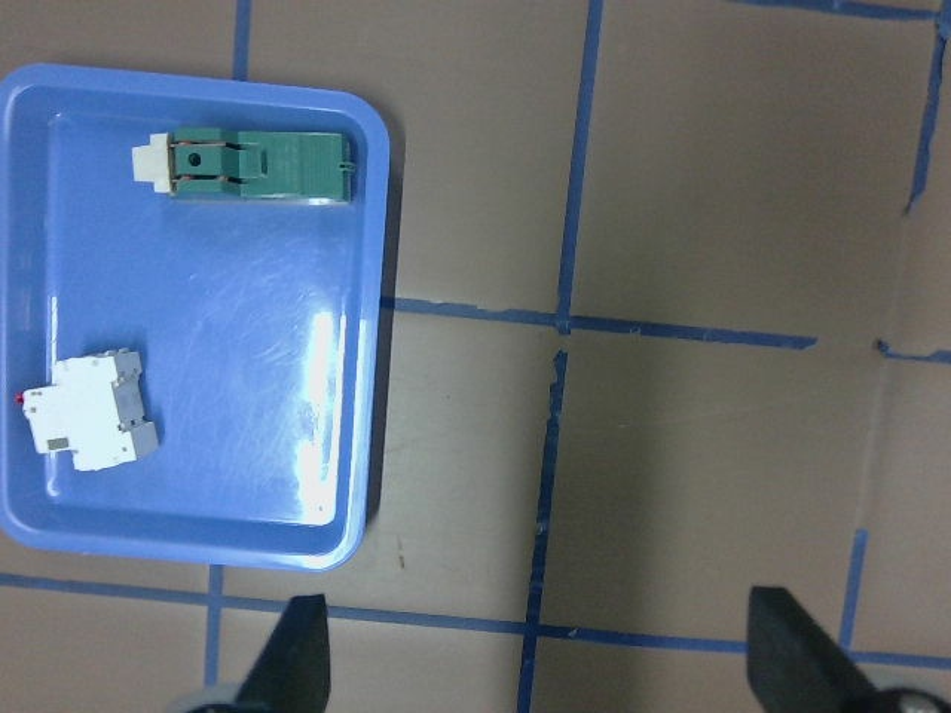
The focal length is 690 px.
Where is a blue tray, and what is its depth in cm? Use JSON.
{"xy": [245, 300], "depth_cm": 49.2}
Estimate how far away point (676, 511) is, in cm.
51.4
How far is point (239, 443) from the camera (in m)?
0.505
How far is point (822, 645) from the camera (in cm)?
12.0
